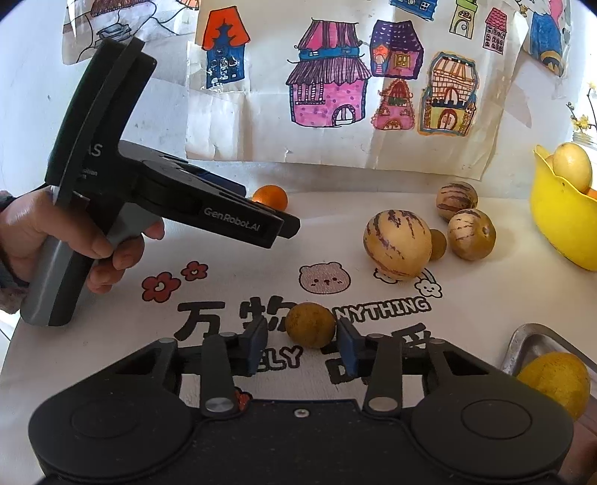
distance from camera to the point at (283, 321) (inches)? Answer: 6.9 in or so.
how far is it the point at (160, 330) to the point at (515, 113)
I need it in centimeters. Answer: Approximately 45.9 cm.
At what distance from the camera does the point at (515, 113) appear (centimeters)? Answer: Depth: 25.4 cm.
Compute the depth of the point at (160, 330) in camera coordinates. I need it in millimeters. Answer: It's roughly 160 mm from the lens.
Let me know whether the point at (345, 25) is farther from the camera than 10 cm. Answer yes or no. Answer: Yes.
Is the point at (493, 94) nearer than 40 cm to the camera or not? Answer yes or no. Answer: Yes.
